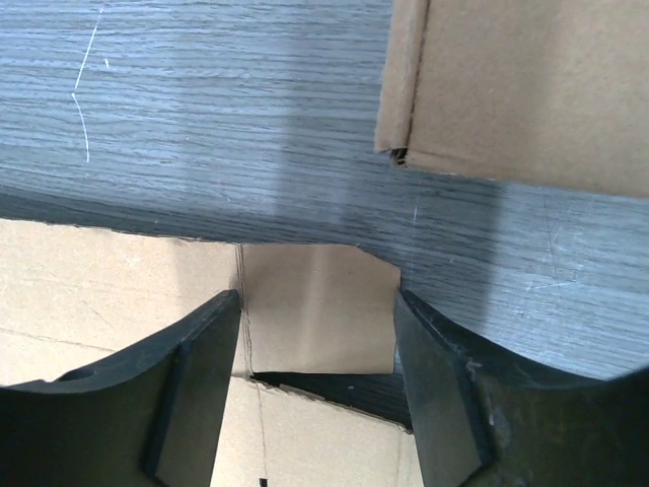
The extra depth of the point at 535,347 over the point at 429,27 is 72 millimeters.
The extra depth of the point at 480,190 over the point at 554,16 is 68 millimeters.
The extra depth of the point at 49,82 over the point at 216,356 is 53 millimeters.
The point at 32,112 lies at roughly 179 millimeters from the camera.
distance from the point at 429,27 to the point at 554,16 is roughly 19 millimeters
